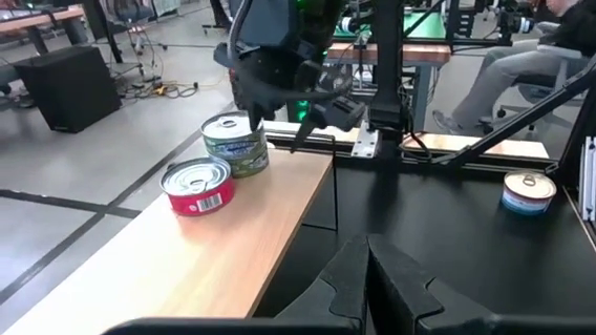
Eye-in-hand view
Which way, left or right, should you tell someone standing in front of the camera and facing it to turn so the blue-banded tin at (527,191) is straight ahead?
Left.
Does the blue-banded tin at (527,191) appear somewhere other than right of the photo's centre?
No.
